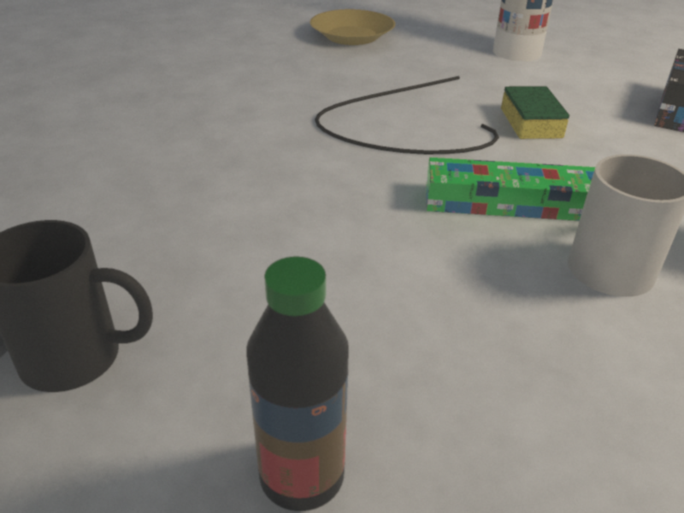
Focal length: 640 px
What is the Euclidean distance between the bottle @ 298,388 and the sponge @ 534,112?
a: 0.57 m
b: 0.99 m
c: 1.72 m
a

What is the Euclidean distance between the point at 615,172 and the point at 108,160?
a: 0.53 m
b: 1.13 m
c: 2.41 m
a

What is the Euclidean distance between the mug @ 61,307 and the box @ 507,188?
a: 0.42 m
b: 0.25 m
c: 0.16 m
a

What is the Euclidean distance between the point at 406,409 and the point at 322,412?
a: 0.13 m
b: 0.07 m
a

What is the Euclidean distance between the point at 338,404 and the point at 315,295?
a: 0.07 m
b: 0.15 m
a

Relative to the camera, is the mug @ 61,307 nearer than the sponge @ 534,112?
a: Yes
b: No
a

